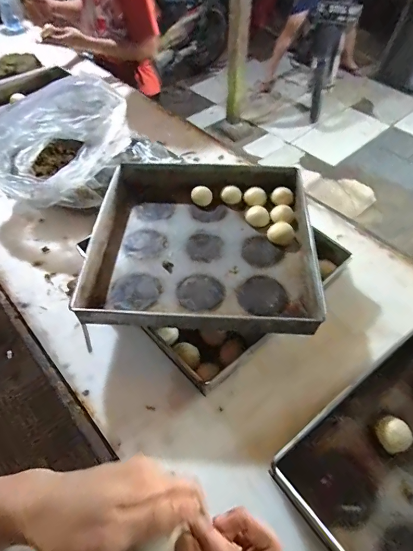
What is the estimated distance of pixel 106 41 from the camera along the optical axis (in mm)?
1341

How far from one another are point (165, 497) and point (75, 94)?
0.897m

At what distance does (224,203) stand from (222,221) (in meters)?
0.051

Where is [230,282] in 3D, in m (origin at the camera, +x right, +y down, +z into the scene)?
(0.046, 0.014, 0.677)

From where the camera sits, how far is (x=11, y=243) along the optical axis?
2.747ft

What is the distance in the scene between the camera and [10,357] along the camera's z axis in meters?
1.690

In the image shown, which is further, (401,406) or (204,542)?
(401,406)

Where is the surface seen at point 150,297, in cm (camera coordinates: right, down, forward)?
(-10.4, 4.1, 64.8)

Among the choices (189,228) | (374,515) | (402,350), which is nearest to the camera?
(374,515)

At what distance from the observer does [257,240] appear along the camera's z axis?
73.1 centimetres

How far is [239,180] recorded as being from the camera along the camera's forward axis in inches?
32.66

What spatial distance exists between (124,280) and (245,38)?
2.429 metres

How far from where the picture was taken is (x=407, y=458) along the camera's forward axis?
549 mm

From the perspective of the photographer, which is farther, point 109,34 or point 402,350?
point 109,34

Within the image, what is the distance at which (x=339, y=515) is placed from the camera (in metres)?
0.494

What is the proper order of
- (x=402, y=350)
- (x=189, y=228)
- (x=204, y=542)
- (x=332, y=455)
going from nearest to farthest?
(x=204, y=542)
(x=332, y=455)
(x=402, y=350)
(x=189, y=228)

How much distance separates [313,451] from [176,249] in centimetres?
43.5

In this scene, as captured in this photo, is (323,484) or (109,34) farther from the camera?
(109,34)

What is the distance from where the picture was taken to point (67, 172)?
778mm

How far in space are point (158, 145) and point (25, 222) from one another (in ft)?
1.333

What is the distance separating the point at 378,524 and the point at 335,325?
297 millimetres

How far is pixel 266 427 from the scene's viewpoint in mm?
575

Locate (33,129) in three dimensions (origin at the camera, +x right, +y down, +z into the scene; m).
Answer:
(-0.433, -0.364, 0.878)
